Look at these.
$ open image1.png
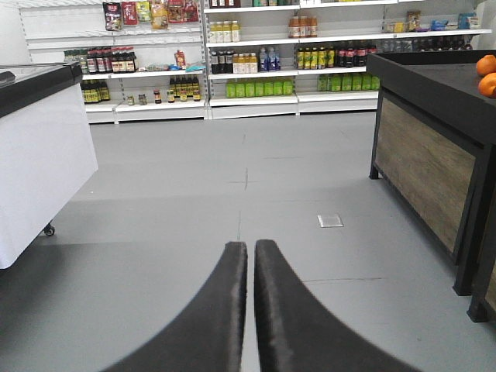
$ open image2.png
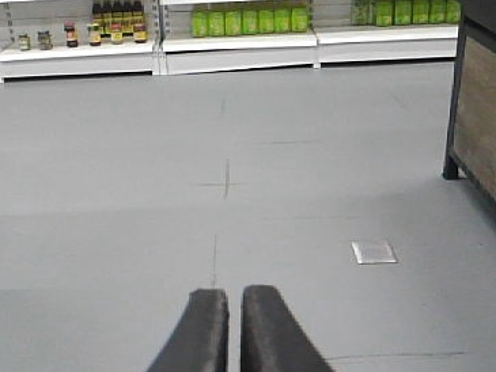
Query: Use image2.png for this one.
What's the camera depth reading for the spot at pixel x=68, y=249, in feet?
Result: 6.9 feet
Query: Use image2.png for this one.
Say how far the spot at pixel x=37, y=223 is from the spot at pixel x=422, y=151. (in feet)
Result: 5.0 feet
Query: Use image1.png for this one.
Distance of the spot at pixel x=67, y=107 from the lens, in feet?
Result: 5.3 feet
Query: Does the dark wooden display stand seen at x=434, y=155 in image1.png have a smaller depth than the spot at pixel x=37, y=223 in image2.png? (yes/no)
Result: Yes
